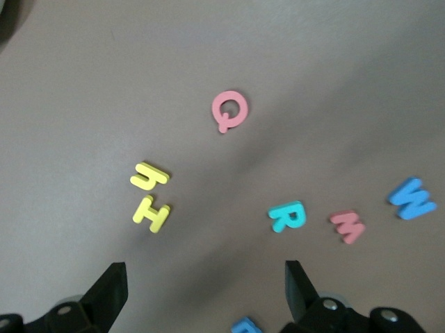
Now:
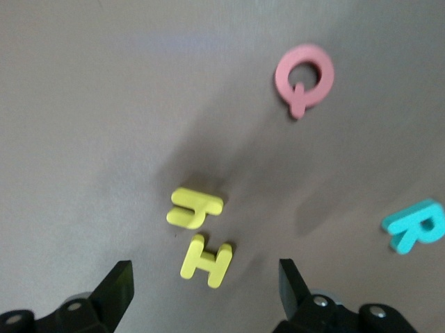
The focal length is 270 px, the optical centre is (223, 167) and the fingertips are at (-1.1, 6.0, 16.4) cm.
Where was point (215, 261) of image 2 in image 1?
[157, 215]
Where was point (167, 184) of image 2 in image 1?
[135, 158]
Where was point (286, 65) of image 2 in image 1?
[219, 100]
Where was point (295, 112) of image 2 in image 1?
[221, 130]
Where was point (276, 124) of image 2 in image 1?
[209, 134]
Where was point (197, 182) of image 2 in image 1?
[154, 161]
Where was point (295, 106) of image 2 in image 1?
[221, 126]
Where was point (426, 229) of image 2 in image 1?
[293, 219]
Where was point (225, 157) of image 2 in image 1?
[175, 149]
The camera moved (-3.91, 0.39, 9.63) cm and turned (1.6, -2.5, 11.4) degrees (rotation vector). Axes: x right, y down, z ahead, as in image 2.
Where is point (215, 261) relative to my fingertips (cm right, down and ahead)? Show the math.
Match in image 1: (157, 215)
Lens distortion: small
With the camera's turn undone = (157, 215) rotated by (-1.6, 2.5, -11.4) degrees = (180, 233)
Parallax in x = 180 − 215 = -35 px
Pixels from centre = 180 − 223 = -43 px
Depth = (focal length × move right − pixels from centre × move ahead) ÷ parallax = (270 × (-3.91) − (-43) × 9.63) ÷ (-35) = (-1055.7 − (-414.09)) ÷ (-35) = -641.61 ÷ (-35) = 18.3 cm
Right of the camera = (x − centre x) × depth ÷ focal length = (215 − 223) × 18.3 ÷ 270 = -0.5 cm
Down from the camera = (y − centre y) × depth ÷ focal length = (261 − 167) × 18.3 ÷ 270 = 6.4 cm
From the fingertips = (right, down, depth) − fingertips = (-0.5, 6.4, 18.3) − (-1.1, 6.0, 16.4) = (0.6, 0.4, 1.9) cm
If I closed now, would that point be between the fingertips? no
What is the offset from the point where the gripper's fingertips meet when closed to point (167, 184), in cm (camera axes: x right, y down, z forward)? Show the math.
Match in image 1: (135, 158)
Lens distortion: small
With the camera's turn undone = (135, 158) rotated by (-1.6, 2.5, -11.4) degrees = (148, 182)
Parallax in x = 148 − 167 = -19 px
Pixels from centre = 148 − 223 = -75 px
Depth = (focal length × move right − pixels from centre × move ahead) ÷ parallax = (270 × (-3.91) − (-75) × 9.63) ÷ (-19) = (-1055.7 − (-722.25)) ÷ (-19) = -333.45 ÷ (-19) = 17.6 cm
Right of the camera = (x − centre x) × depth ÷ focal length = (167 − 223) × 17.6 ÷ 270 = -3.7 cm
Down from the camera = (y − centre y) × depth ÷ focal length = (184 − 167) × 17.6 ÷ 270 = 1.1 cm
From the fingertips = (right, down, depth) − fingertips = (-3.7, 1.1, 17.6) − (-1.1, 6.0, 16.4) = (-2.6, -4.9, 1.2) cm
If I closed now, would that point be between the fingertips? no
